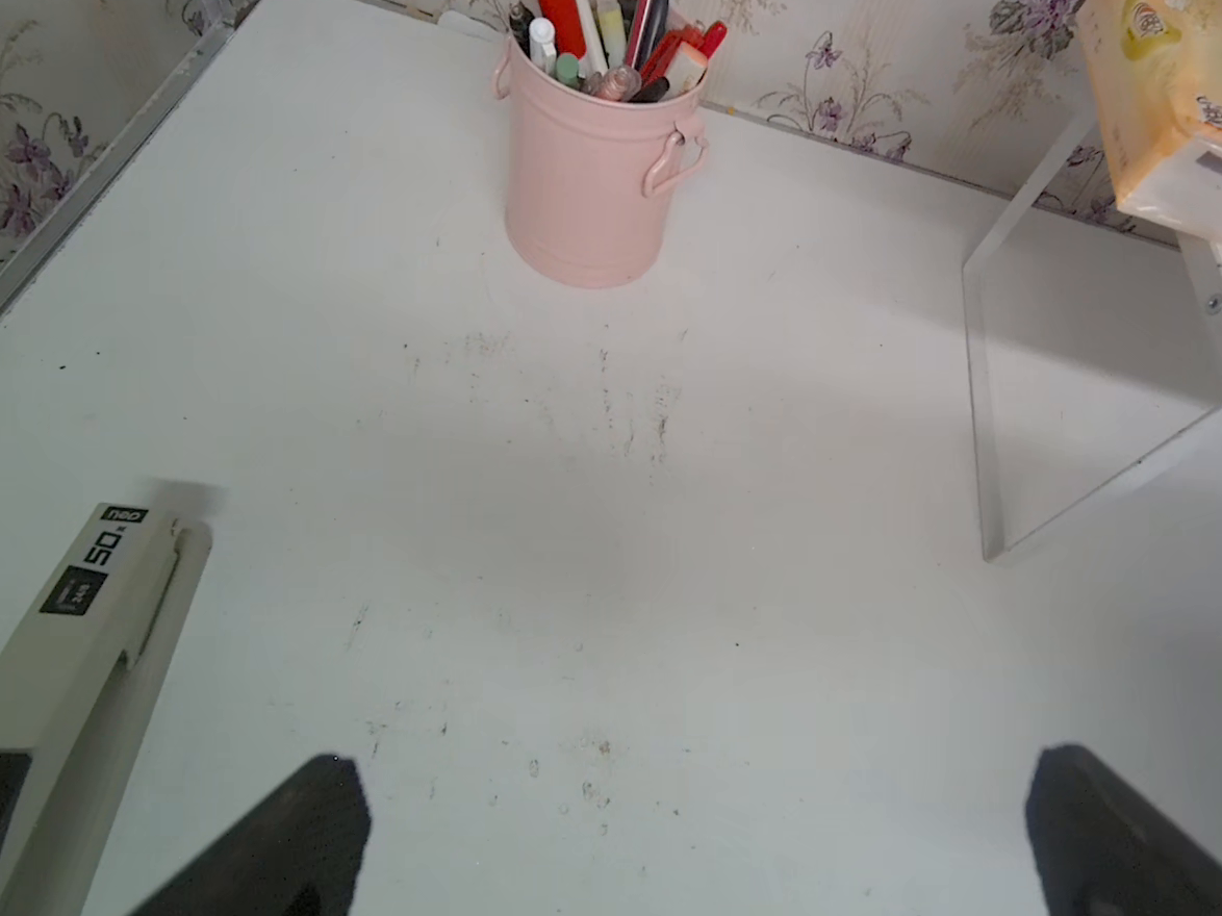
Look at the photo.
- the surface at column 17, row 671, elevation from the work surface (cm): 4
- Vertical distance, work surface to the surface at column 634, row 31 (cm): 11
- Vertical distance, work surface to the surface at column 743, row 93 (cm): 0
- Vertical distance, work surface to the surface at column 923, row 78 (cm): 5
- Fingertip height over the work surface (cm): 20
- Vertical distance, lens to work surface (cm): 31
